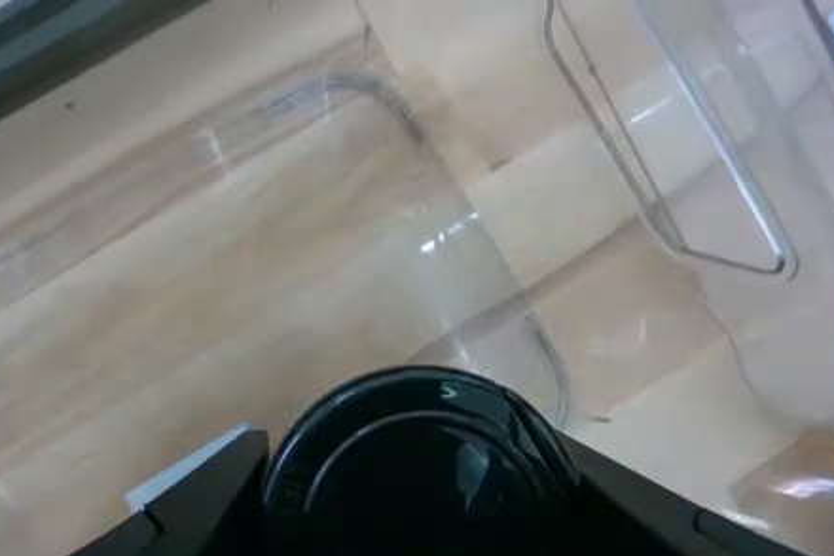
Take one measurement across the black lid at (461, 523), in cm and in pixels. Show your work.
Real span ≈ 4.1 cm
Opposite edges: (264, 523), (573, 523)
Apparent span = 573 − 264 = 309 px
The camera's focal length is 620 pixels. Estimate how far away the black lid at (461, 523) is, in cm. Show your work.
Distance from the camera = focal length × real span / apparent span = 620 × 4.1 / 309 = 8.2 cm
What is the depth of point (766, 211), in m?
0.20
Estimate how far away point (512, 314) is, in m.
0.20
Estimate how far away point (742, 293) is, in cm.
20.4
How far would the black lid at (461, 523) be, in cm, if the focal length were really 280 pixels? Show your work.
Distance from the camera = focal length × real span / apparent span = 280 × 4.1 / 309 = 3.7 cm
